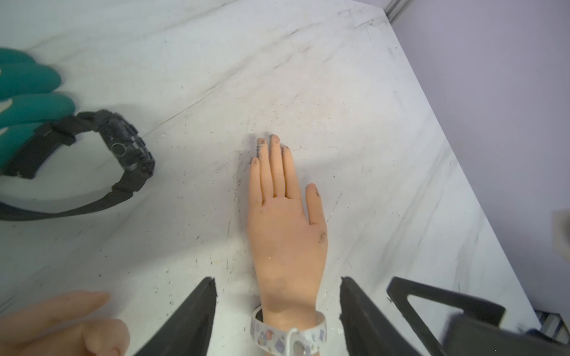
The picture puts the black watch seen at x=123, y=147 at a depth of 155 mm.
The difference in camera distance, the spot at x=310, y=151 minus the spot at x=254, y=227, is 91 mm.
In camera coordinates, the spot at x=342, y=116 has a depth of 333 mm.
